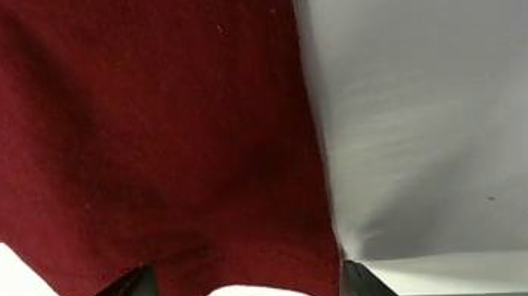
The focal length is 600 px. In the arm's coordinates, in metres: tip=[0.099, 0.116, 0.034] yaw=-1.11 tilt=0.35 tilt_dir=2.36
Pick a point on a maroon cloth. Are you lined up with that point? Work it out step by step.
Maroon cloth: at (41, 56)
Going straight down, the gripper lands at: (256, 255)
Offset right in the picture ≈ -0.043 m
Offset up in the picture ≈ 0.054 m
Picture right, in the arm's axes = (cos(yaw), sin(yaw)) = (cos(-1.11), sin(-1.11)) = (0.445, -0.896)
Picture up, in the arm's axes = (-sin(yaw), cos(yaw)) = (0.896, 0.445)
Move = offset right × picture right + offset up × picture up = -0.043 × (0.445, -0.896) + 0.054 × (0.896, 0.445) = (0.029, 0.063) m
Target = tip + move = (0.099, 0.116) + (0.029, 0.063) = (0.128, 0.179) m
Distance to move = √(0.029² + 0.063²) = 0.069 m
Lined up (within 0.02 m)? 0.069 ≥ 0.02, so no
